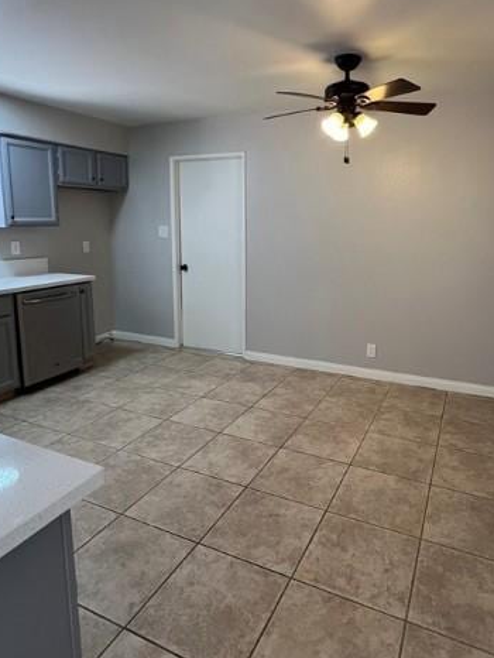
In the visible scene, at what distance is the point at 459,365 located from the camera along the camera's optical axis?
139 inches

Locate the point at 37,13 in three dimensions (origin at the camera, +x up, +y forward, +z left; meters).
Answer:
(1.57, 2.05, 1.03)

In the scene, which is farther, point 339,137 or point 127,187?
point 127,187

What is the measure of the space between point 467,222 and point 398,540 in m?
2.41

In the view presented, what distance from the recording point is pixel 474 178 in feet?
10.3

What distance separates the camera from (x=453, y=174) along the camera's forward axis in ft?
10.5

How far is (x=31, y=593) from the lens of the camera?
100 centimetres

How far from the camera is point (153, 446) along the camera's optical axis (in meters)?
2.90

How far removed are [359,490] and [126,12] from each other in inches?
107

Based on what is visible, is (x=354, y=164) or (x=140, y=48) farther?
(x=354, y=164)

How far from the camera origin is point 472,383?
352 centimetres

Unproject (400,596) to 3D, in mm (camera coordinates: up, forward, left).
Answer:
(-1036, 1769, -610)

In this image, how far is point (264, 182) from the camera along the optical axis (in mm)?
3955

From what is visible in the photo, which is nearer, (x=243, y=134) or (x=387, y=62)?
(x=387, y=62)

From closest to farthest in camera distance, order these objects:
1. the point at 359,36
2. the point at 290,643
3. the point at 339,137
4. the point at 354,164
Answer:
the point at 290,643 → the point at 359,36 → the point at 339,137 → the point at 354,164

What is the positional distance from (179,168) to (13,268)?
6.18ft

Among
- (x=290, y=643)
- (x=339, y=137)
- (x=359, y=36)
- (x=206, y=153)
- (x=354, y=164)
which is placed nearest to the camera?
(x=290, y=643)

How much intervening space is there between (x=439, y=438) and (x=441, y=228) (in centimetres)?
163

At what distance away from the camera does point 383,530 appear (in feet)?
6.93

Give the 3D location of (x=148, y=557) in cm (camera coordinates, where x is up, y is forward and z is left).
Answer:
(-98, 202, 42)

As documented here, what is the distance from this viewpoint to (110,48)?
8.05 feet

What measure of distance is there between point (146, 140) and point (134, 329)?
2.15 meters

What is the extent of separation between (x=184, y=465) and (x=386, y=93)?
7.86 feet
